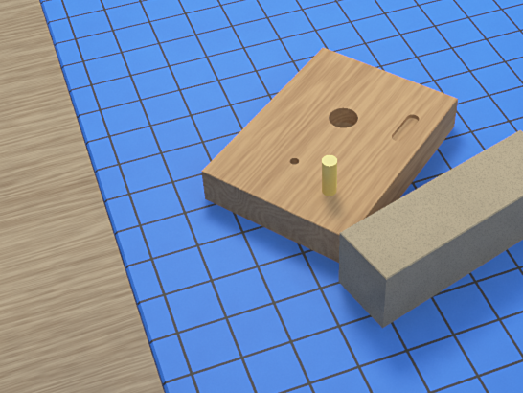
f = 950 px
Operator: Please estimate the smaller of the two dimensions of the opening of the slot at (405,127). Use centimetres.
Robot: Approx. 1.1 cm.
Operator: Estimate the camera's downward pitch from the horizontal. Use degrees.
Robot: Approx. 47 deg.
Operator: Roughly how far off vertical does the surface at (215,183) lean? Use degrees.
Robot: Approx. 1 deg.
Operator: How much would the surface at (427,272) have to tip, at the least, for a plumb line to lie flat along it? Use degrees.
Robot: Approx. 0 deg.
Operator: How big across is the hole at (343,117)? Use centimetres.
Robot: Approx. 2.5 cm.
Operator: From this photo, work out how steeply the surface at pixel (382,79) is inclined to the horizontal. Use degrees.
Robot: Approx. 0 deg.
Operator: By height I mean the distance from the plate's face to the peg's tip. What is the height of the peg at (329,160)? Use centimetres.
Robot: Approx. 3.3 cm.
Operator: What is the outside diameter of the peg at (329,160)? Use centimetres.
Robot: Approx. 1.2 cm.
